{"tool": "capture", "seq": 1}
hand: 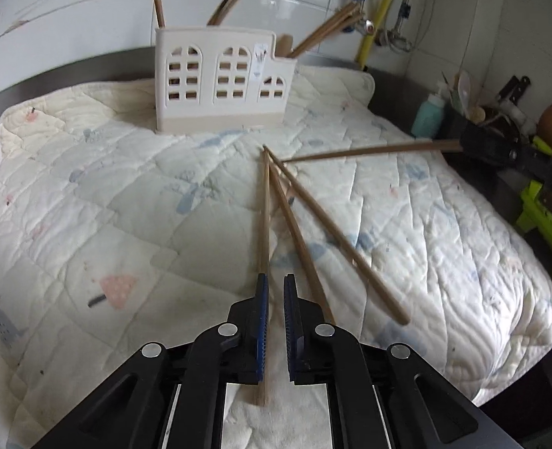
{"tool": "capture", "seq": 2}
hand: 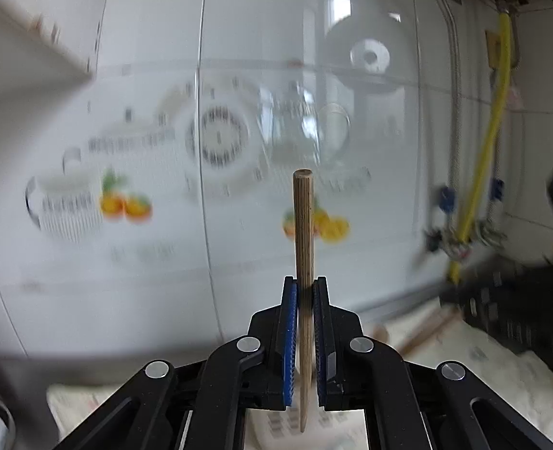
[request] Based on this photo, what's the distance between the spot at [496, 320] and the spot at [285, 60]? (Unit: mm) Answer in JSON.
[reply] {"result_mm": 346}
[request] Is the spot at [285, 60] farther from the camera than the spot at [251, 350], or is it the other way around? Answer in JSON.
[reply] {"result": "spot at [285, 60]"}
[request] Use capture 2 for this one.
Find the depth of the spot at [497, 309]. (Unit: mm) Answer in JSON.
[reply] {"result_mm": 155}
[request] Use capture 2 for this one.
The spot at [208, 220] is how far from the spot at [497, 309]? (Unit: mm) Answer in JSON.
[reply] {"result_mm": 309}
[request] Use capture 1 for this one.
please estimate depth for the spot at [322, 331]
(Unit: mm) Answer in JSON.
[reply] {"result_mm": 78}
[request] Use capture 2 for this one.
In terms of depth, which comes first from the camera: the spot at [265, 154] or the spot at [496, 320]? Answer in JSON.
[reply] {"result": "spot at [496, 320]"}
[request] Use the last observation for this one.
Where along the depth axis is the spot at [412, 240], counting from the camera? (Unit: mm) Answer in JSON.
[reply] {"result_mm": 469}
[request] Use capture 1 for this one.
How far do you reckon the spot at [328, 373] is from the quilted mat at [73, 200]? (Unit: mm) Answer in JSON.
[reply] {"result_mm": 248}
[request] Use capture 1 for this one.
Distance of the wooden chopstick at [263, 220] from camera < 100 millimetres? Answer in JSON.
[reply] {"result": false}
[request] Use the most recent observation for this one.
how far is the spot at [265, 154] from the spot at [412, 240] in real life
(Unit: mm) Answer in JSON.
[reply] {"result_mm": 292}
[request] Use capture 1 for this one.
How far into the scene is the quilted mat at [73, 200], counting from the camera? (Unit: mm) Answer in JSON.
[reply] {"result_mm": 176}
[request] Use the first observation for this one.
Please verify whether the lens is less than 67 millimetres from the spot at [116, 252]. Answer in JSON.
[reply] {"result": false}
